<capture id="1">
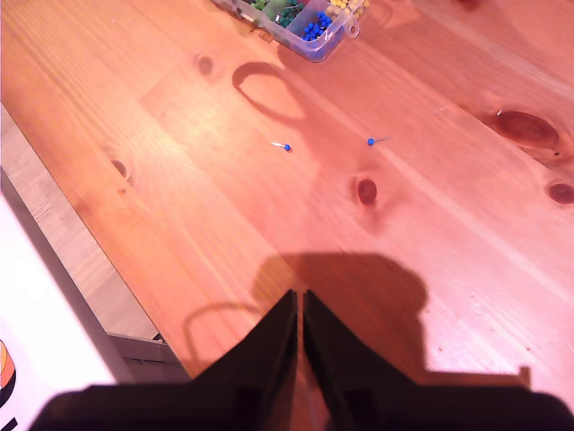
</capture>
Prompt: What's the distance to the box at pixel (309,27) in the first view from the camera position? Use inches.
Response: 11.0 inches

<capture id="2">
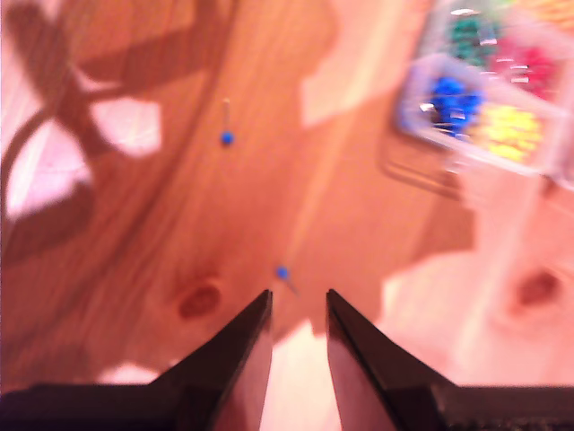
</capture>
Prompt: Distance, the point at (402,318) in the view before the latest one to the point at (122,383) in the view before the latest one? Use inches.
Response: 6.6 inches

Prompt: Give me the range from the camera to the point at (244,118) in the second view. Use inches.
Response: 5.6 inches

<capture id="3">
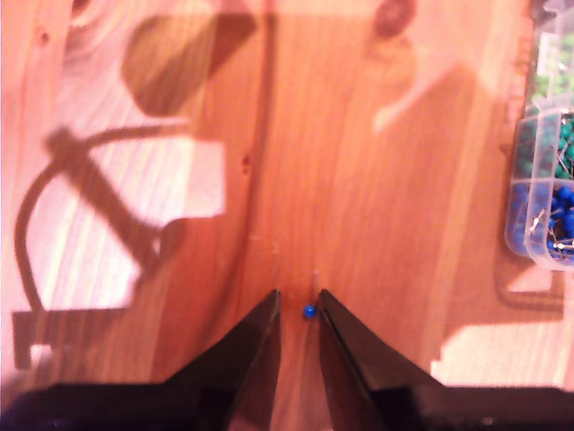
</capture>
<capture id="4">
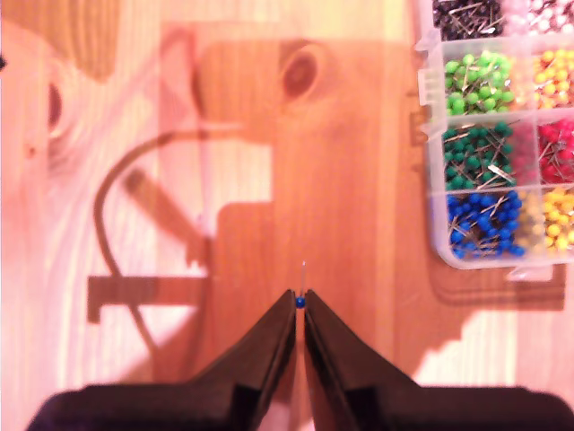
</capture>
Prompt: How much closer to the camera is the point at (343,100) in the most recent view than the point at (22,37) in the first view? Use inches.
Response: 8.3 inches

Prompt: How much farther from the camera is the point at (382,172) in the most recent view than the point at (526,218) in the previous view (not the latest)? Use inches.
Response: 1.2 inches

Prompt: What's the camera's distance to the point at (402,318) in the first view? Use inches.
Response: 8.5 inches

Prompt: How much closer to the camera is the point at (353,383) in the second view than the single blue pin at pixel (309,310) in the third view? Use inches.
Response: 1.5 inches

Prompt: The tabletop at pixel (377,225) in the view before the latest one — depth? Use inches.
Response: 5.3 inches

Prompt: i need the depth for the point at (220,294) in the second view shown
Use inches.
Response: 5.9 inches

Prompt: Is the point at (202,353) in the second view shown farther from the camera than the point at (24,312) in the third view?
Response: No

